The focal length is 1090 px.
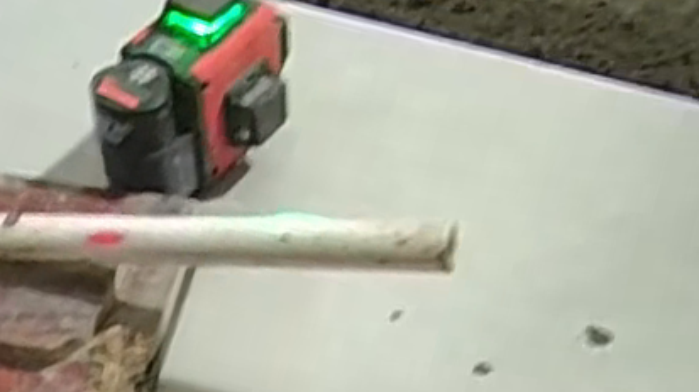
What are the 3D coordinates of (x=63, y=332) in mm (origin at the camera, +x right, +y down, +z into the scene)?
(-152, 73, 573)

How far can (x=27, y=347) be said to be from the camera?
57.1 cm

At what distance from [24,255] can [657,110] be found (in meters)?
0.428

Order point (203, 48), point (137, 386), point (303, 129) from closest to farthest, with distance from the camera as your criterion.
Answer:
point (137, 386) < point (203, 48) < point (303, 129)

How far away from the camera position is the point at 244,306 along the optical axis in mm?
658

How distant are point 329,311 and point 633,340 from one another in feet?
0.584

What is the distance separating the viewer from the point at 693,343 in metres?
0.648

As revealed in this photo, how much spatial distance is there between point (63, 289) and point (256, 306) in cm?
12.0

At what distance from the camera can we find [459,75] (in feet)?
2.417

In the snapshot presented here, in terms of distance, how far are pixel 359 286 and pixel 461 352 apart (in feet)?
0.246

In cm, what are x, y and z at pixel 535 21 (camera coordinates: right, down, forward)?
(13.9, -13.1, 82.5)

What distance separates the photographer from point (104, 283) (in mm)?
598

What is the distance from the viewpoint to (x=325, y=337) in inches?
25.43

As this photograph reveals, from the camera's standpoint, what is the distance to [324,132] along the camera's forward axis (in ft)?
2.381

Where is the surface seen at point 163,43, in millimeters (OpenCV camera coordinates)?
(-111, -91, 645)

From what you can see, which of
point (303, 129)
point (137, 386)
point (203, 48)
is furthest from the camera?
point (303, 129)

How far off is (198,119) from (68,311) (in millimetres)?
146

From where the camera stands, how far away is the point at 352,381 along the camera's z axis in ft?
2.045

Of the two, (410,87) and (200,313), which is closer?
(200,313)

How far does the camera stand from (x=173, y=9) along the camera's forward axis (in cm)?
65.2

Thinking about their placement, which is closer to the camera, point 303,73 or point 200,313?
point 200,313

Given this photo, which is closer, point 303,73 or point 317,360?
point 317,360

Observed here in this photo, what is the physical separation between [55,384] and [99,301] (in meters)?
0.052
